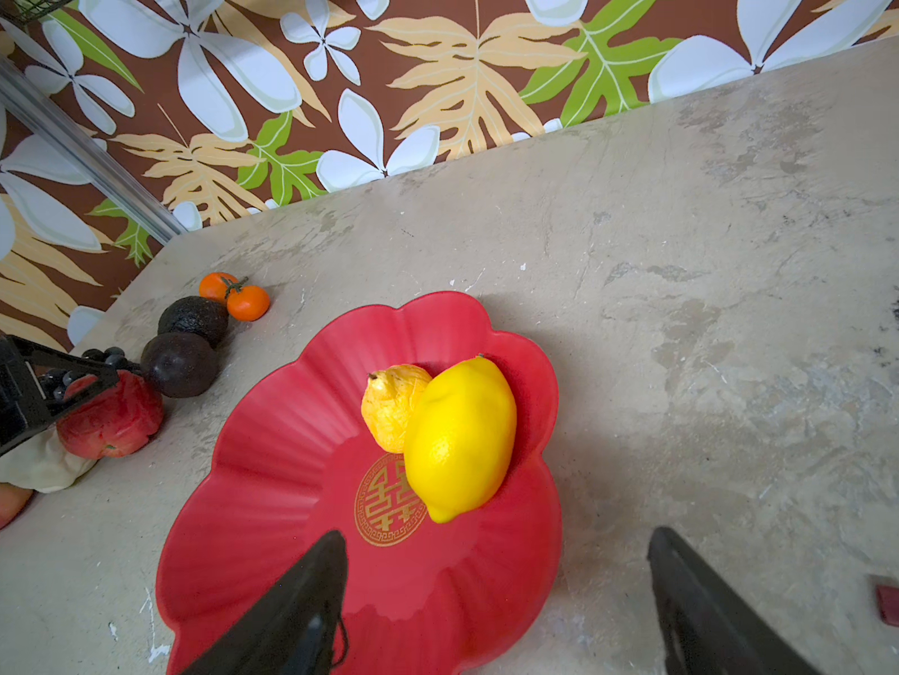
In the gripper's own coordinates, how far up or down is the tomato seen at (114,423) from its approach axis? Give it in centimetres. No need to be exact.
For the arm to point straight at the tomato seen at (114,423), its up/down shift in the end effector's frame is 13 centimetres down.
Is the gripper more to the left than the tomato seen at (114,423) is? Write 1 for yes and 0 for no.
0
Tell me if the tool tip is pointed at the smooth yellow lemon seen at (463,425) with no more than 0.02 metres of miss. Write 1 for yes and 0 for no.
0
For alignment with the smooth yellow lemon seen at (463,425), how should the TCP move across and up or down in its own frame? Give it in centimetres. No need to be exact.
It's 1 centimetre to the left and 4 centimetres down in the gripper's frame.
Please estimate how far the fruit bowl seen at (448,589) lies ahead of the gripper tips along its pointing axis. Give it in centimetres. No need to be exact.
Looks like 7 centimetres.
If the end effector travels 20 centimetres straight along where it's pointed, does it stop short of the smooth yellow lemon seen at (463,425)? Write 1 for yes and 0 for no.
0
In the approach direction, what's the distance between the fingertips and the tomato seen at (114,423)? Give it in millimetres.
Around 212 millimetres to go.
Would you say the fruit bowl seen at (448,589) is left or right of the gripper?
Should be left.
